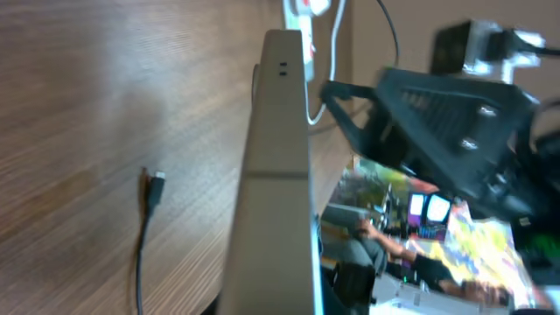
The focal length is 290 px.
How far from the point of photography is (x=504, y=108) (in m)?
0.157

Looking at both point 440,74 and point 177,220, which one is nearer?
point 440,74

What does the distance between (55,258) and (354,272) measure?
448 millimetres

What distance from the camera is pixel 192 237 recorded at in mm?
307

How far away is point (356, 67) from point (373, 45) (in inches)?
3.09

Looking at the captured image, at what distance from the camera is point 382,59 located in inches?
31.21

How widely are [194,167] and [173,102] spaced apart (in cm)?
7.1

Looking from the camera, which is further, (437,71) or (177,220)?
(177,220)

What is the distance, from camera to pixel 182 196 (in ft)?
0.933

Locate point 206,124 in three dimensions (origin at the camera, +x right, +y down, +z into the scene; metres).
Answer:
(-0.079, -0.036, 0.304)

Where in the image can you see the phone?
(276, 192)

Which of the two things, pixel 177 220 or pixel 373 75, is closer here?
pixel 177 220

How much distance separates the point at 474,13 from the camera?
25.44 inches

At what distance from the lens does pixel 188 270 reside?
0.306m

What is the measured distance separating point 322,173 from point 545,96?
0.560 metres

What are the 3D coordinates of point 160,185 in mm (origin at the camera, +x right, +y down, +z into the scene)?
(-106, 24, 250)

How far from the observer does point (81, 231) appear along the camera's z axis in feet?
0.659

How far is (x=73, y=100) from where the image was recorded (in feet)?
0.610
